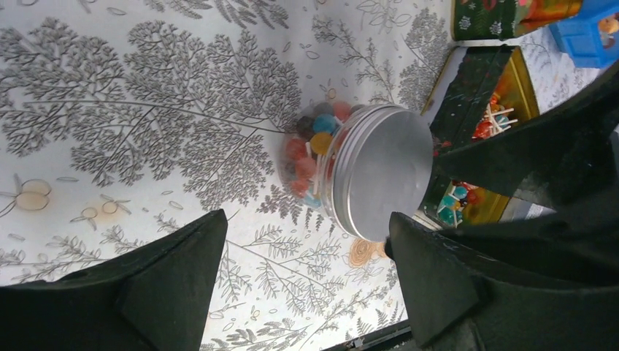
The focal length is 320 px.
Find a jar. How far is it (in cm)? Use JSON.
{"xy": [355, 160], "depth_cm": 17.1}
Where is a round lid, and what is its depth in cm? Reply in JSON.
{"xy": [387, 171], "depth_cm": 18.5}
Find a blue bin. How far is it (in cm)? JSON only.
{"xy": [574, 31], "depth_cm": 40.0}
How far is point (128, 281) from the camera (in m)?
0.072
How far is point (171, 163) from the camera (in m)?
0.174
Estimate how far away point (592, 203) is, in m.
0.095
